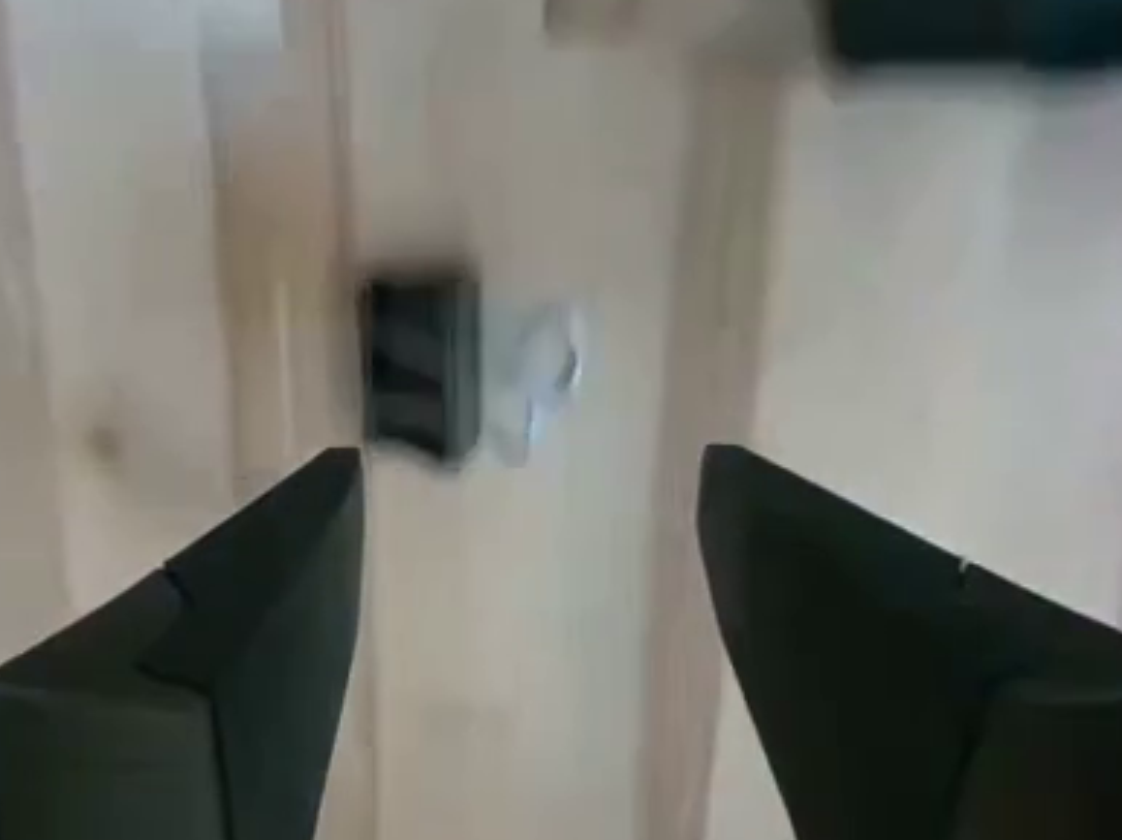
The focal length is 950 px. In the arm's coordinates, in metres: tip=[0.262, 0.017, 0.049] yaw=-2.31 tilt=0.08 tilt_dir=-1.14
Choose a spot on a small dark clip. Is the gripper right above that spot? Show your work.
Small dark clip: pixel (420, 364)
Spot straight below the gripper: (508, 345)
Gap right in the image ≈ -0.016 m
Gap up in the image ≈ -0.002 m
Image right, in the arm's axes = (cos(yaw), sin(yaw)) = (cos(-2.31), sin(-2.31)) = (-0.674, -0.739)
Image up, in the arm's axes = (-sin(yaw), cos(yaw)) = (0.739, -0.674)
Move = gap right × image right + gap up × image up = -0.016 × (-0.674, -0.739) + (-0.002) × (0.739, -0.674) = (0.009, 0.013) m
New position = tip + move = (0.262, 0.017) + (0.009, 0.013) = (0.271, 0.030) m
Distance to move = √(0.009² + 0.013²) = 0.016 m
Lined up (within 0.02 m)? 0.016 < 0.02, so yes
